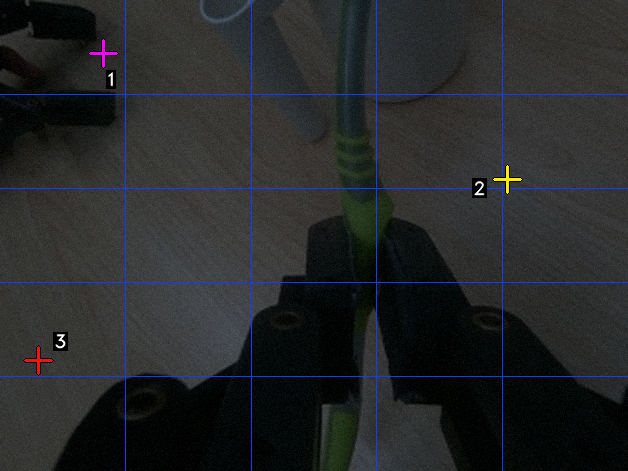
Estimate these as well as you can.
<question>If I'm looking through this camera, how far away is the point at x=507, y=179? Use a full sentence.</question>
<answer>In camera coordinates, the point at x=507, y=179 has a depth of 0.200 m.</answer>
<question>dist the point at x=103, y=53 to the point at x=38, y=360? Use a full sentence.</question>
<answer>The direct distance between the point at x=103, y=53 and the point at x=38, y=360 works out to 0.221 m.</answer>
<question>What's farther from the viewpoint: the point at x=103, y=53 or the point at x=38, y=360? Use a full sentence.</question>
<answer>In this photo, of the point at x=103, y=53 and the point at x=38, y=360, the more distant one is the point at x=103, y=53.</answer>
